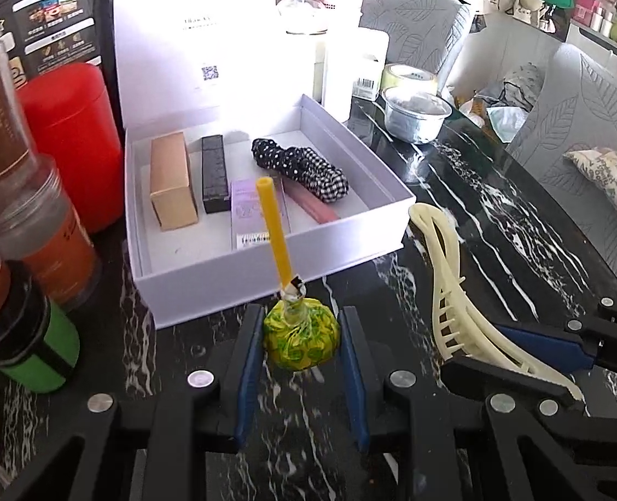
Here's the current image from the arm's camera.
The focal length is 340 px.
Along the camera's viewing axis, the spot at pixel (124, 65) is 31 cm out.
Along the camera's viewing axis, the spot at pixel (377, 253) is 29 cm out.
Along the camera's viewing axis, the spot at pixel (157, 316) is 22 cm out.
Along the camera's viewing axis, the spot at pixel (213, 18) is 34 cm out.
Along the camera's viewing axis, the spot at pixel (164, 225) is 29 cm out.
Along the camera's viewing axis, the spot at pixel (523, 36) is 155 cm out.
